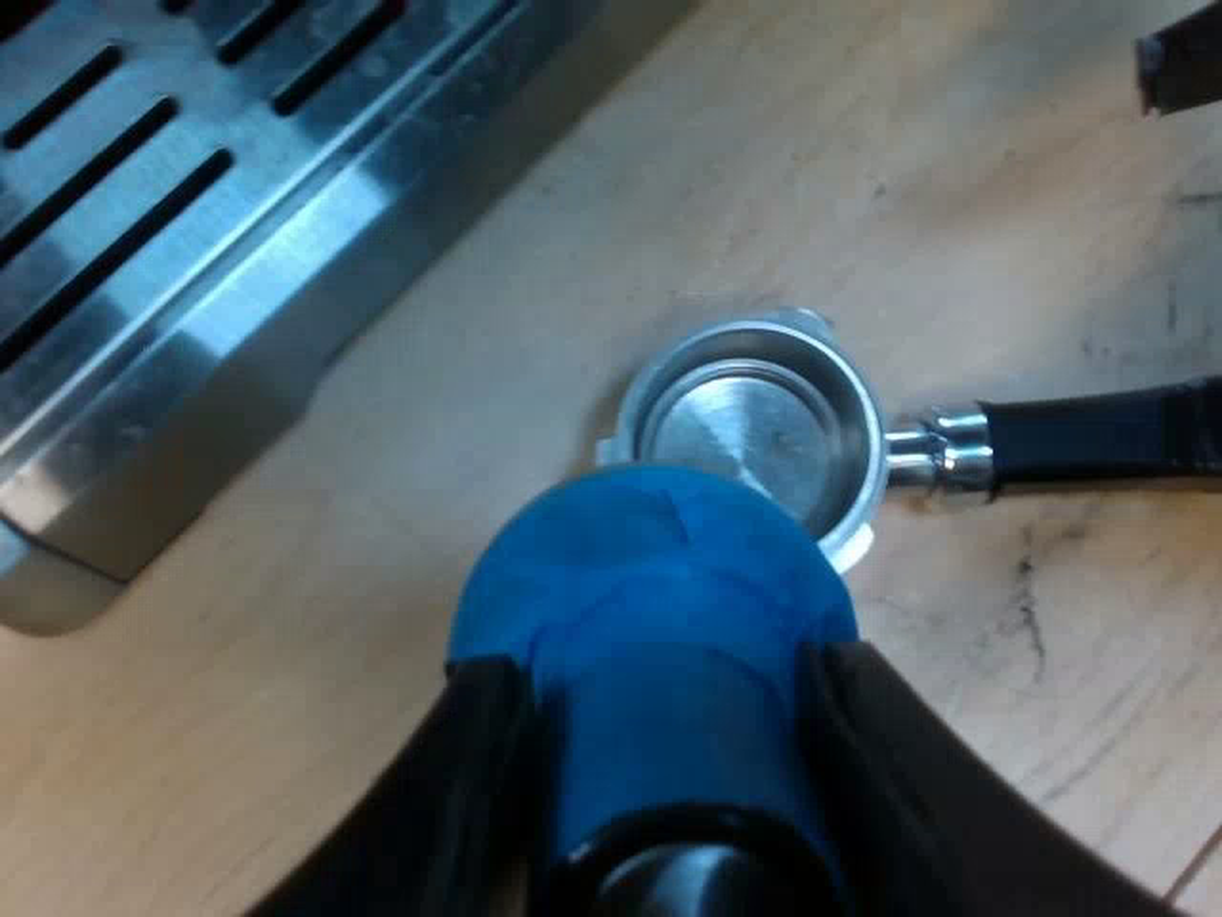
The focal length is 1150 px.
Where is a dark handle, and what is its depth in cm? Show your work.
Location: (1156, 434)
Endpoints: (1102, 396), (1112, 481)
Apparent size = √((1112 - 1102)² + (481 - 396)²) = 86 px
True size ≈ 2.1 cm
Depth = focal length × true size / apparent size = 1150 × 2.1 / 86 = 28.1 cm
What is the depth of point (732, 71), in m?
0.312
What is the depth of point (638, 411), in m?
0.257
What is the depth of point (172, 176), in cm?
23.3
